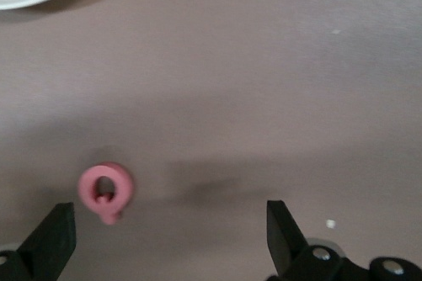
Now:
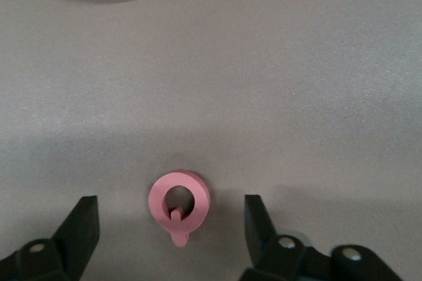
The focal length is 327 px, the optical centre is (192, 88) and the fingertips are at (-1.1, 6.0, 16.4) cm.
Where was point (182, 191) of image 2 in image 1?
[108, 179]
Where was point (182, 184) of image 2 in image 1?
[104, 174]
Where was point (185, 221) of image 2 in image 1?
[112, 203]
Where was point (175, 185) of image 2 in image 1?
[98, 176]
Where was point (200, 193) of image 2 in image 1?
[119, 179]
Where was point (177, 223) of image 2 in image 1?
[104, 206]
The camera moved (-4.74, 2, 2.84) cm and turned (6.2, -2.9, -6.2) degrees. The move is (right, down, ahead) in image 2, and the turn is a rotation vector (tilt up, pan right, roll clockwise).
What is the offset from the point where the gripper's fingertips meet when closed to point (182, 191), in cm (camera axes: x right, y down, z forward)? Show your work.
In image 1: (108, 179)
Lens distortion: small
Without the rotation = (108, 179) rotated by (-6.2, 2.9, 6.2) degrees = (111, 208)
Disparity in x = 111 - 182 = -71 px
Pixels from centre = 111 - 192 = -81 px
Depth = (focal length * move right - pixels from centre * move ahead) / disparity = (327 * (-4.74) - (-81) * 2.84) / (-71) = (-1549.98 - (-230.04)) / (-71) = -1319.94 / (-71) = 18.6 cm
Right of the camera = (x - centre x) * depth / focal length = (182 - 192) * 18.6 / 327 = -0.6 cm
Down from the camera = (y - centre y) * depth / focal length = (191 - 88) * 18.6 / 327 = 5.9 cm
Offset = (right, down, depth) - fingertips = (-0.6, 5.9, 18.6) - (-1.1, 6.0, 16.4) = (0.5, -0.1, 2.2) cm
Would the fingertips close on that exact spot? no
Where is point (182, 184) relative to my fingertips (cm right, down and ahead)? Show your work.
In image 1: (104, 174)
Lens distortion: small
Without the rotation = (104, 174) rotated by (-6.2, 2.9, 6.2) degrees = (108, 202)
Disparity in x = 108 - 182 = -74 px
Pixels from centre = 108 - 192 = -84 px
Depth = (focal length * move right - pixels from centre * move ahead) / disparity = (327 * (-4.74) - (-84) * 2.84) / (-74) = (-1549.98 - (-238.56)) / (-74) = -1311.42 / (-74) = 17.7 cm
Right of the camera = (x - centre x) * depth / focal length = (182 - 192) * 17.7 / 327 = -0.5 cm
Down from the camera = (y - centre y) * depth / focal length = (184 - 88) * 17.7 / 327 = 5.2 cm
Offset = (right, down, depth) - fingertips = (-0.5, 5.2, 17.7) - (-1.1, 6.0, 16.4) = (0.6, -0.8, 1.3) cm
Would the fingertips close on that exact spot? maybe
